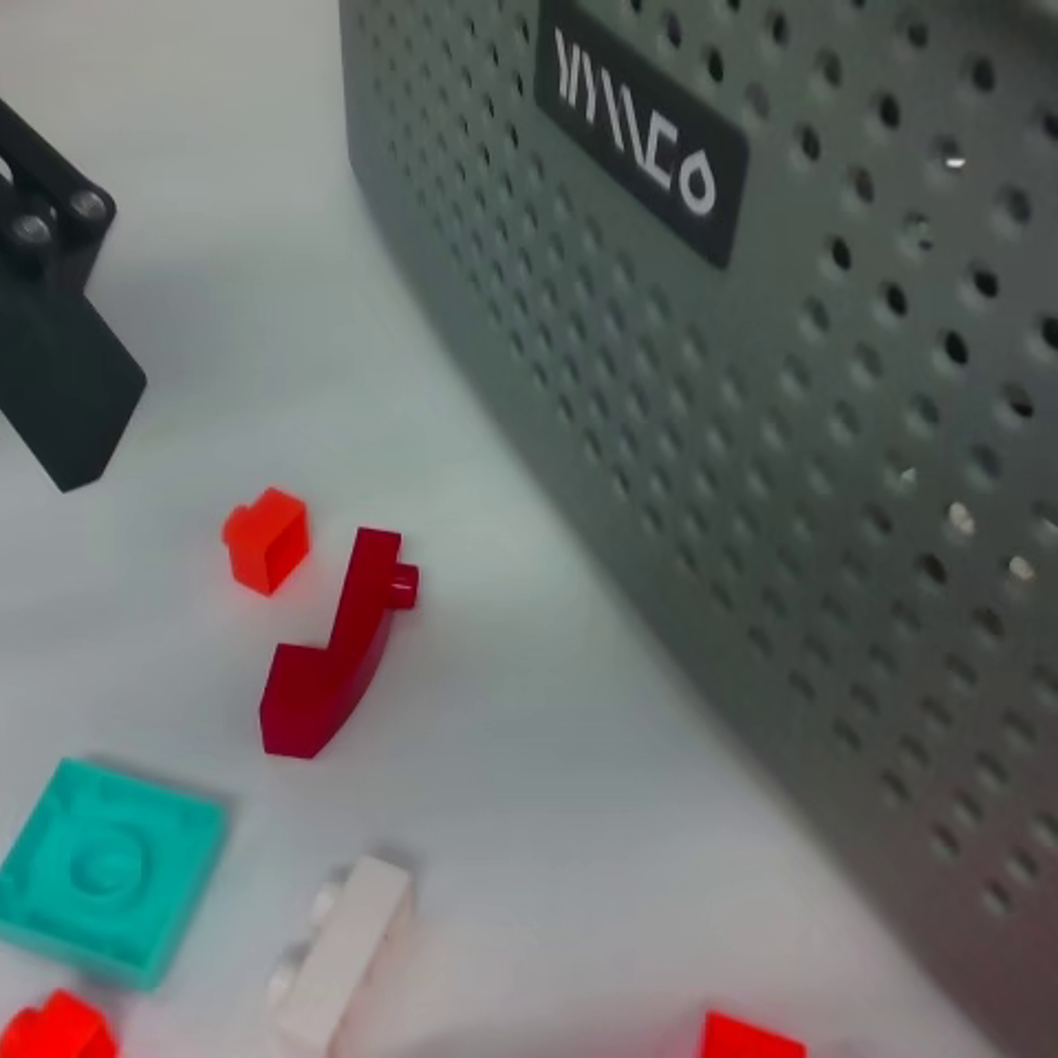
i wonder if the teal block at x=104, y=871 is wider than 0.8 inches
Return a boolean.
true
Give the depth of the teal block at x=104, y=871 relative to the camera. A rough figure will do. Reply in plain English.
About 9 inches from the camera.
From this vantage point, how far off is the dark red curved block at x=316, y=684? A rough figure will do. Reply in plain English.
Depth: 10 inches.
